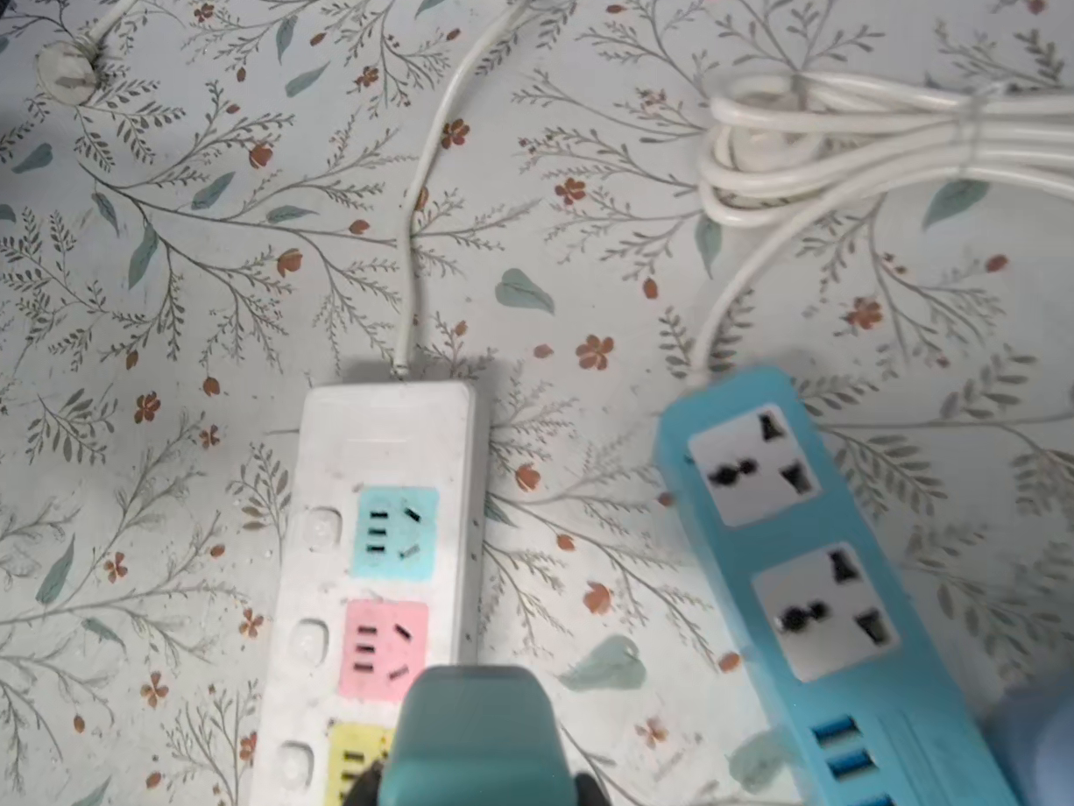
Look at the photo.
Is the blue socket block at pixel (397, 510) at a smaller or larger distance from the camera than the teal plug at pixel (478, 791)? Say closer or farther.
farther

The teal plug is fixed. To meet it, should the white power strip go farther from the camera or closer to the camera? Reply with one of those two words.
closer

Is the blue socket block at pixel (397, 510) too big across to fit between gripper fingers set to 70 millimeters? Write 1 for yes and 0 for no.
0

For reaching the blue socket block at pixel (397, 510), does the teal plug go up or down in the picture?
up

